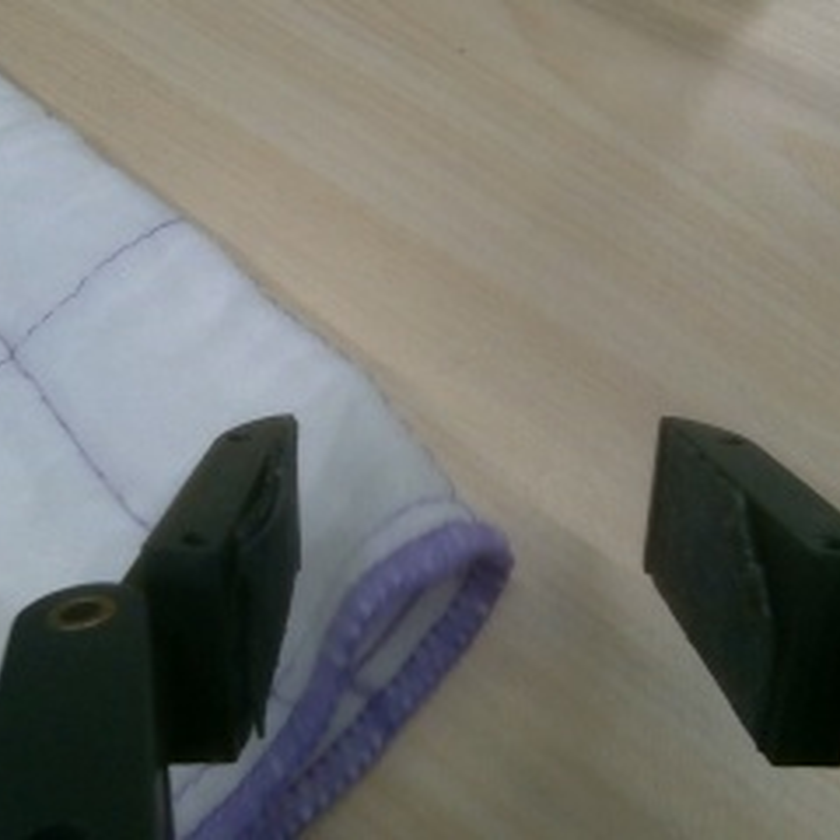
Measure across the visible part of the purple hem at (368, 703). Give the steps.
Actual size ~ 1.7 cm
Opposite edges: (318, 663), (397, 727)
Size in the image = sqrt((397 - 318)**2 + (727 - 663)**2) = 102 px
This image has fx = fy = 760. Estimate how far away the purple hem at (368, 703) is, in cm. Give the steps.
Depth = focal length * actual size / size in the image = 760 * 1.7 / 102 = 12.7 cm
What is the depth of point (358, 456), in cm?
12.1
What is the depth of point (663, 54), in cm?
17.0
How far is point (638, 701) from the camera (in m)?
0.124
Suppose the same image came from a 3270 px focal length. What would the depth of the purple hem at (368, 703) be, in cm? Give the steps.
Depth = focal length * actual size / size in the image = 3270 * 1.7 / 102 = 54.5 cm
